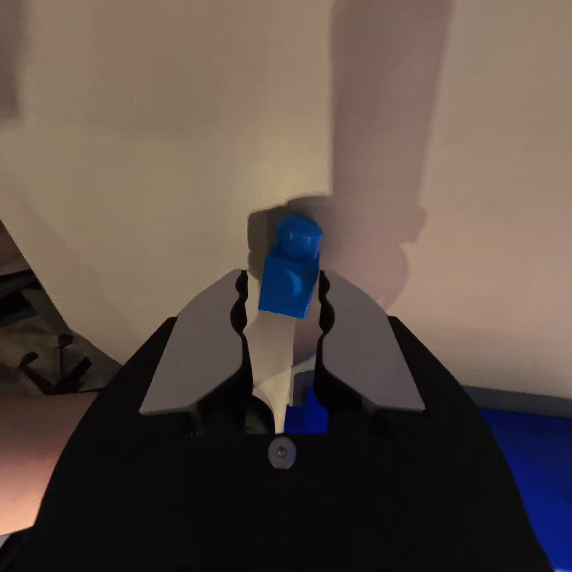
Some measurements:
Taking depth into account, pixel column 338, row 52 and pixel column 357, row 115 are 0.026 metres apart.
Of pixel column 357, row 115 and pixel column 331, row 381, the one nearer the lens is pixel column 331, row 381.
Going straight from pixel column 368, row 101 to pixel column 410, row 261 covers 0.093 metres.
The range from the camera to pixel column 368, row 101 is 0.117 metres.
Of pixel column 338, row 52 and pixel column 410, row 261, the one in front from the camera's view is pixel column 338, row 52.
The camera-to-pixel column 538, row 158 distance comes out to 0.119 metres.
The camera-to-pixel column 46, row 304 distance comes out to 0.388 metres.
